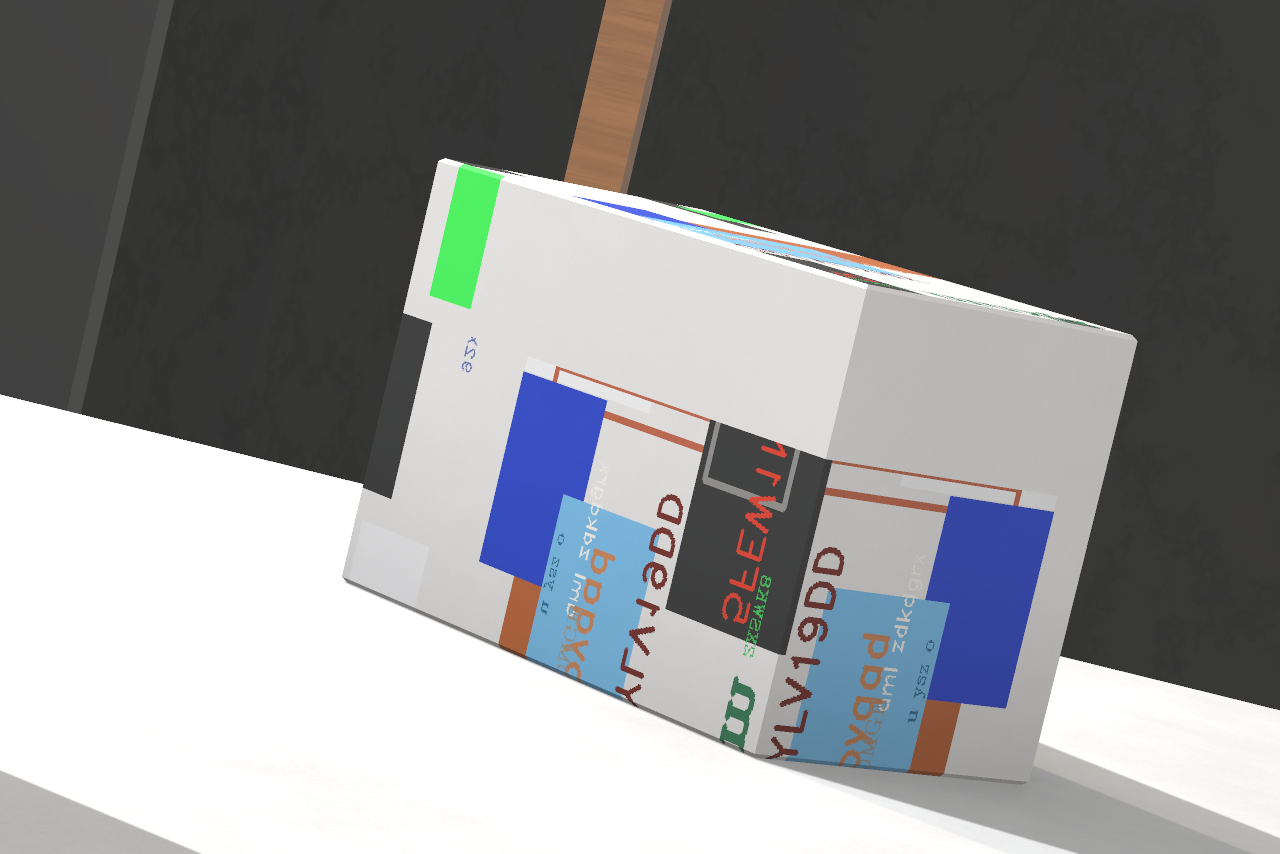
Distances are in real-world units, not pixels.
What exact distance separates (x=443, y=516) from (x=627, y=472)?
0.166 ft

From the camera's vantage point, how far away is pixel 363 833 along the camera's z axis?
623mm

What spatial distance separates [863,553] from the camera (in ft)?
2.522

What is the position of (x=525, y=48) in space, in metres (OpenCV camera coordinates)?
(-0.121, -0.400, 4.969)

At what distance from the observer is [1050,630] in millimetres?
799

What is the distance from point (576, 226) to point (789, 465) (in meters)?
0.074

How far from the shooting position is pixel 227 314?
5346 mm

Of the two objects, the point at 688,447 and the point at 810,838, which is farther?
the point at 688,447

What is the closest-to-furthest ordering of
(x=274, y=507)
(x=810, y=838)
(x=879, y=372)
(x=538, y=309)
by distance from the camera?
(x=810, y=838), (x=879, y=372), (x=538, y=309), (x=274, y=507)

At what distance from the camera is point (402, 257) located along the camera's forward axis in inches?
200.59

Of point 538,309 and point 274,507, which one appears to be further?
point 274,507

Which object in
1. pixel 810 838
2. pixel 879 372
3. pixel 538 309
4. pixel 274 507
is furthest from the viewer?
pixel 274 507

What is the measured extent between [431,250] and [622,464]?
0.232 feet

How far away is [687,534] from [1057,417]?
6.5 centimetres

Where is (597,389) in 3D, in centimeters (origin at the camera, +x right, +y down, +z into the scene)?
(-0.7, -0.6, 80.6)

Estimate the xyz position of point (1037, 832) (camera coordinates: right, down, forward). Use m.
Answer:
(0.064, 0.065, 0.757)

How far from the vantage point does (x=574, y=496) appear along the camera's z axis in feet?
2.648

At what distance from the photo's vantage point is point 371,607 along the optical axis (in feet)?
2.728

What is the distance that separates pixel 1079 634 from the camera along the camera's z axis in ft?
13.829

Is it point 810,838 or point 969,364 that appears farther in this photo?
point 969,364

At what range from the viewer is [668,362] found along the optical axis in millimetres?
792

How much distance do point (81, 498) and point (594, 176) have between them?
2.202m

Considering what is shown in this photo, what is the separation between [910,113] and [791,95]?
18.0 cm
